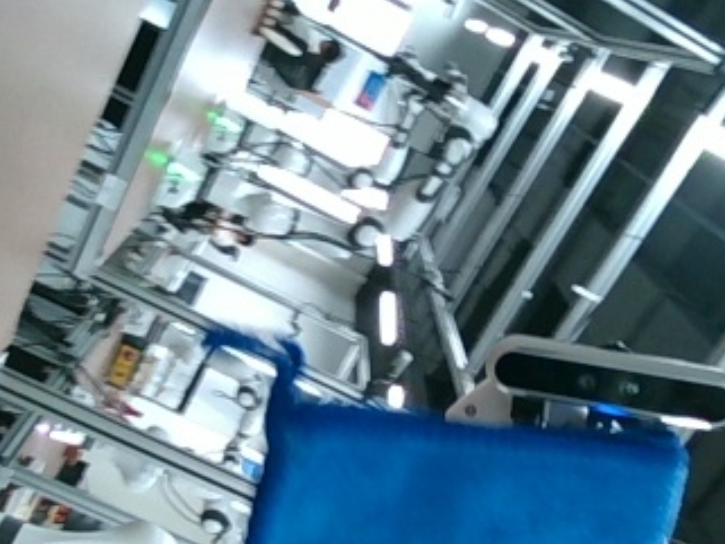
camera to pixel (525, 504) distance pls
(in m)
Roughly 0.227 meters from the viewpoint.
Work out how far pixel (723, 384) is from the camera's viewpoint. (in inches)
Roughly 13.9 inches from the viewpoint.
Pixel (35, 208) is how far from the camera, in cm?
125.0 centimeters, roughly.
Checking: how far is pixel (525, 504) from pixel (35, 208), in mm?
The distance is about 1151 millimeters.
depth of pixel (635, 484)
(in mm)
Pixel (635, 484) sits about 232 millimeters away.
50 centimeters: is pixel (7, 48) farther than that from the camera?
Yes.
